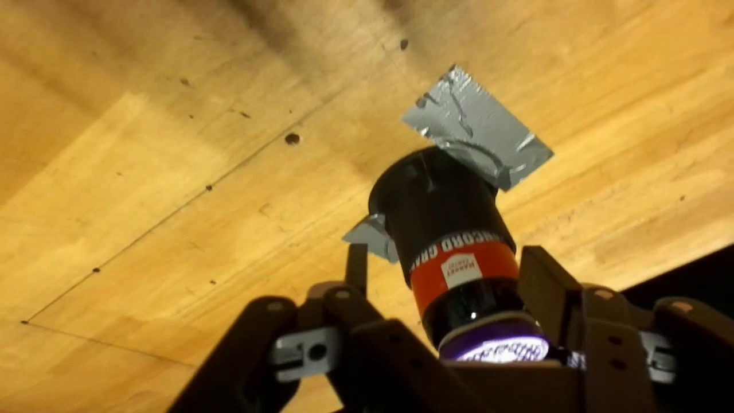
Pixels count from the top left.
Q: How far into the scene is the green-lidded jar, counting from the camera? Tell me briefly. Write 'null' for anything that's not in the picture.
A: null
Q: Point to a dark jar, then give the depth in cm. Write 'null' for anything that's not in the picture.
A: x=464, y=272, 24.7 centimeters
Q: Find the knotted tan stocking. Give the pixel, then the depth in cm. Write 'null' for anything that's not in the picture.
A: null
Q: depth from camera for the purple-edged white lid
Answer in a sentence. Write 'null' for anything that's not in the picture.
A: The scene depth at the purple-edged white lid is 23.1 centimeters.
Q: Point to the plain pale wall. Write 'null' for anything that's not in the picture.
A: null
